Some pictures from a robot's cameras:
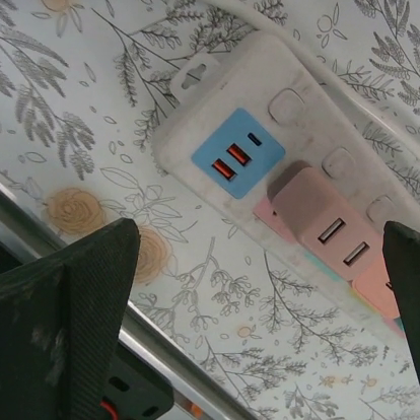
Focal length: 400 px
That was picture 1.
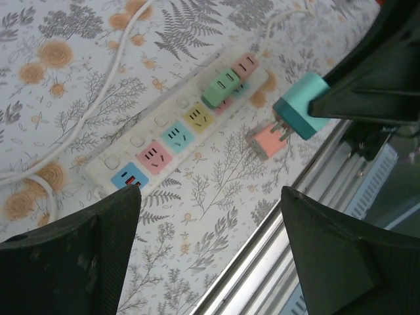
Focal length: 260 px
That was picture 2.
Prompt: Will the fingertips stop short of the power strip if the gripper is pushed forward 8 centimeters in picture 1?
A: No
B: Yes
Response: A

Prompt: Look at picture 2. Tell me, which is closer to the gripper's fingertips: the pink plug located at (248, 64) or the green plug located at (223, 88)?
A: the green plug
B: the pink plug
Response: A

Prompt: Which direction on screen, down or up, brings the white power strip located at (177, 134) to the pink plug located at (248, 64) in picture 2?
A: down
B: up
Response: B

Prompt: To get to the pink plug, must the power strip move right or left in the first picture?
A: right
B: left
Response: A

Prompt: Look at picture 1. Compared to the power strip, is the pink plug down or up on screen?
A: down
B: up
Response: A

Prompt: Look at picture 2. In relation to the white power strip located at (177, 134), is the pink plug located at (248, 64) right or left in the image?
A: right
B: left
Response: A

